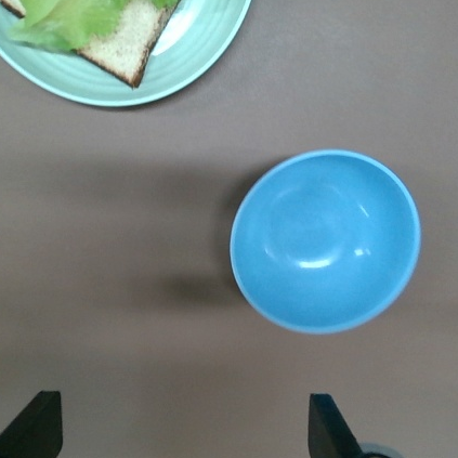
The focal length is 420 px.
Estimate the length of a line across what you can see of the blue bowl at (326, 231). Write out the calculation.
Real span ≈ 13.4 cm
Edges: (231, 241), (420, 241)
Apparent span = 420 - 231 = 189 px
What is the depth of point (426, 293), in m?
0.365
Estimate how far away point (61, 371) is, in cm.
38.2
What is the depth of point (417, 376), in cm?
38.9
